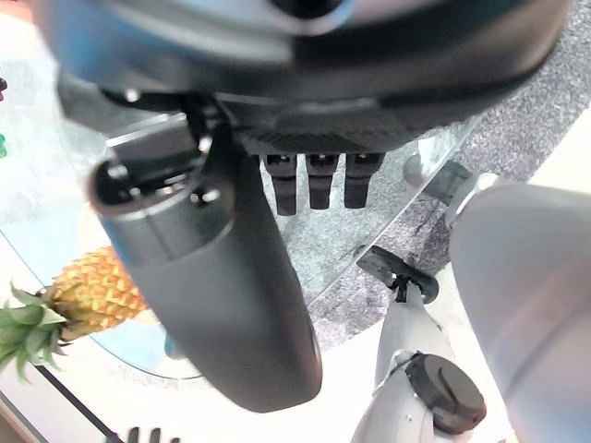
Q1. Please tell me the depth of the point at 130,352 as seen from the camera.
Options: 10.6 in | 19.7 in
A1. 19.7 in

Q2. Pick the nearer of the point at 250,221 and the point at 451,48.
Options: the point at 451,48 | the point at 250,221
A2. the point at 451,48

Q3. What's the depth of the point at 421,326 in this frame?
Options: 22.9 in | 16.0 in
A3. 16.0 in

Q4. Say the depth of the point at 509,164.
Options: 12.2 in | 3.7 in | 22.0 in | 6.7 in
A4. 22.0 in

